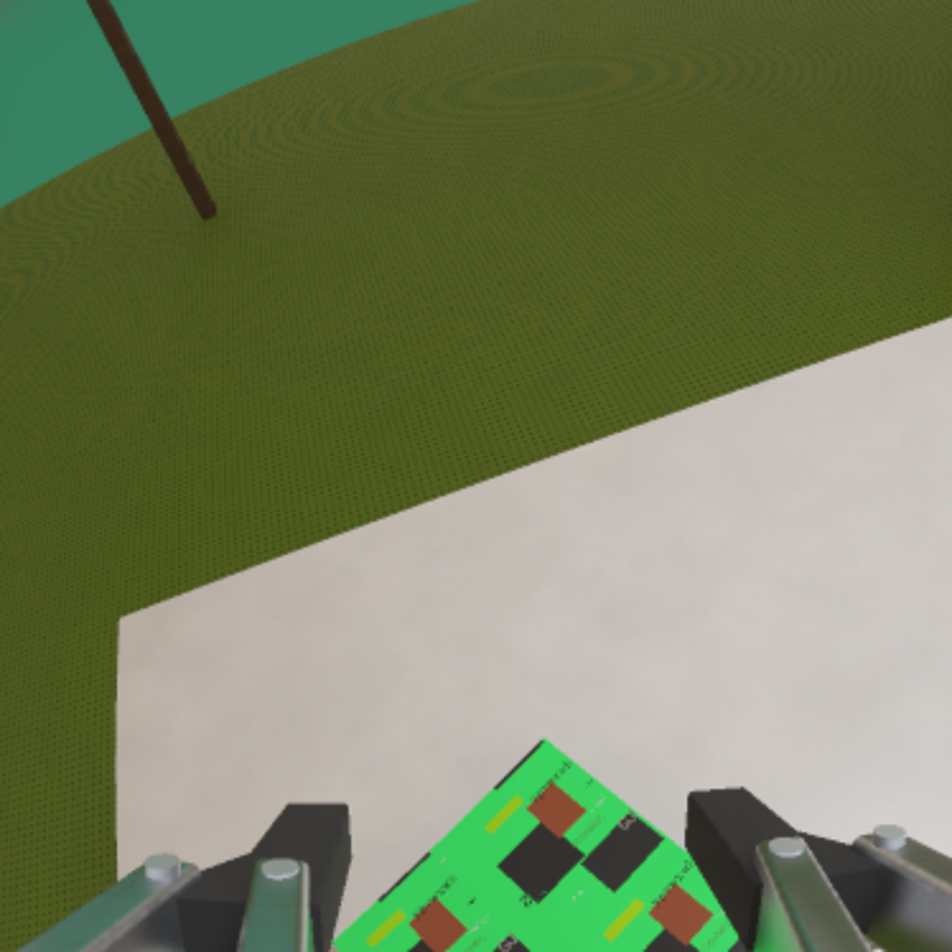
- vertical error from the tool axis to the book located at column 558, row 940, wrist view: down by 0.167 m
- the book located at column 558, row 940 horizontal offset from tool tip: right by 0.042 m
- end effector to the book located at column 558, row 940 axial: 0.229 m
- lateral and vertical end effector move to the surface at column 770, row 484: right by 0.195 m / up by 0.044 m
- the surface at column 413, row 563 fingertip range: 0.436 m
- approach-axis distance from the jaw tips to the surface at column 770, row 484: 0.396 m
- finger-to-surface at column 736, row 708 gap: 0.343 m
